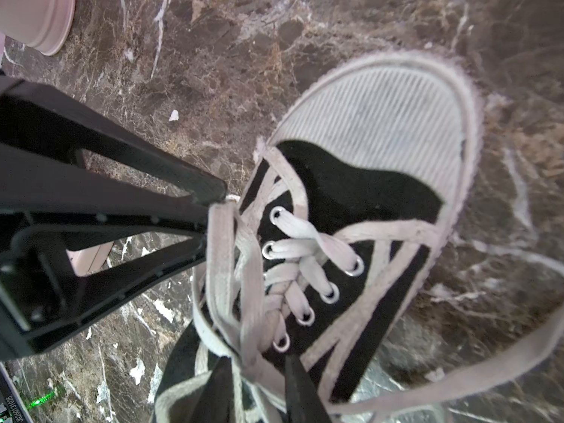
Give the lateral move that would center the gripper on the shoe.
right by 35mm
Report the distance the shoe lies ahead of the fingertips along the gripper's heading.
35mm
Looking at the wrist camera feed, what's the up/down separation between the shoe and the gripper's pointing line?
up by 38mm
